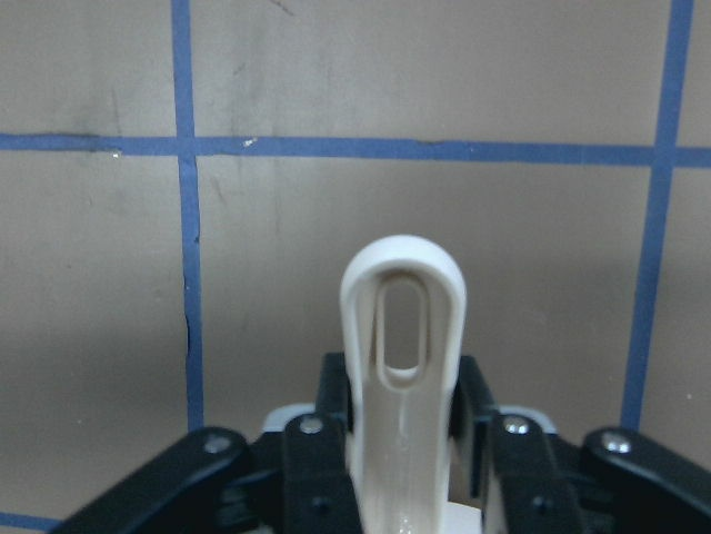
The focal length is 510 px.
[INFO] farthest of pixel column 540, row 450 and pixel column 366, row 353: Pixel column 366, row 353
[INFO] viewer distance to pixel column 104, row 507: 0.08 metres
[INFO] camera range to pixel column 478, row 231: 0.25 metres
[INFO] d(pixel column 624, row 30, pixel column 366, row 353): 0.20 metres
